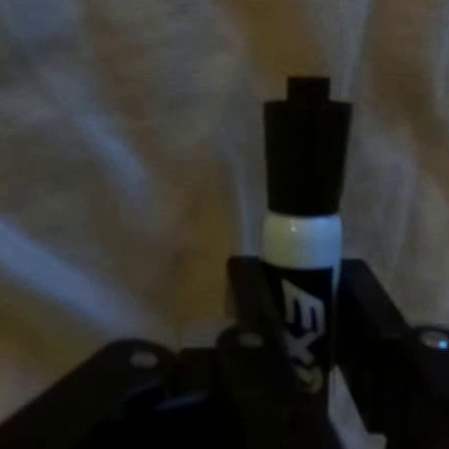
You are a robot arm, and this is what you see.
Estimate the black cap's real width, not how big it looks in the image. 1.5 centimetres
Determine the length of the black cap. 2.7 centimetres
What's the depth to the black cap? 14.4 centimetres
